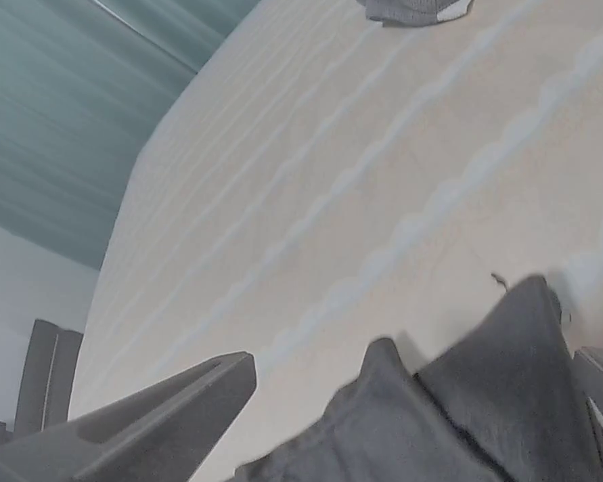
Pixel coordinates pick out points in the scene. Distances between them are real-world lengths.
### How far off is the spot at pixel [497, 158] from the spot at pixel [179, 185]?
55.5 cm

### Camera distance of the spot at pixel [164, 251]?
53.3 cm

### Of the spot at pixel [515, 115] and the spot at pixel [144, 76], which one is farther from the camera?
the spot at pixel [144, 76]

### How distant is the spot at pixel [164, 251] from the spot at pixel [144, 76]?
127.8 cm

